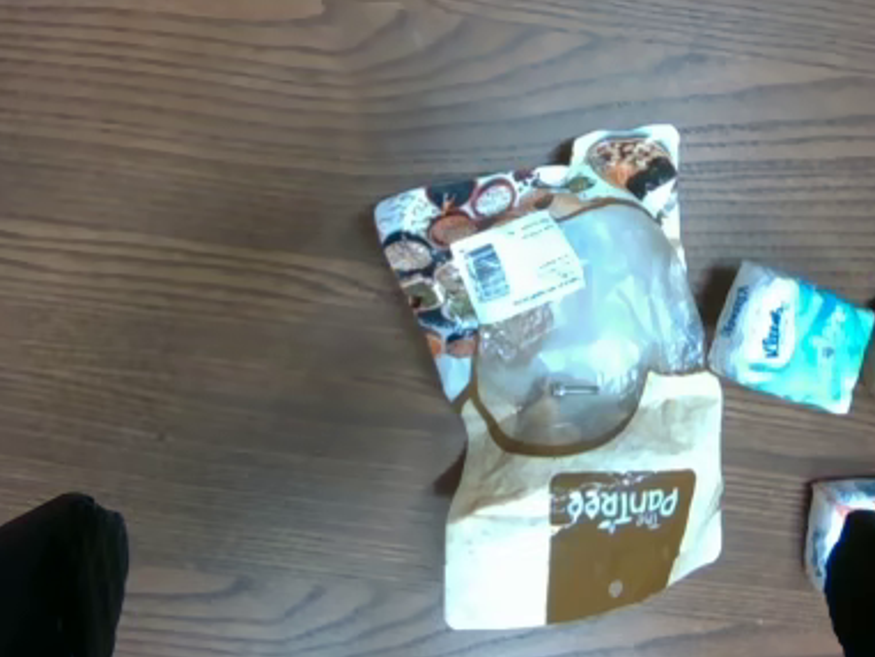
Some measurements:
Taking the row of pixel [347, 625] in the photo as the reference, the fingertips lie above it.
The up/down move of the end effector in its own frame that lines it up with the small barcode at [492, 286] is 7.0 centimetres down.
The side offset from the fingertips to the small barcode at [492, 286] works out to 0.9 centimetres to the right.
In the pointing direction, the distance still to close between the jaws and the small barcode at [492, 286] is 21.1 centimetres.
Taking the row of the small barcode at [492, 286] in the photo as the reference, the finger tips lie below it.
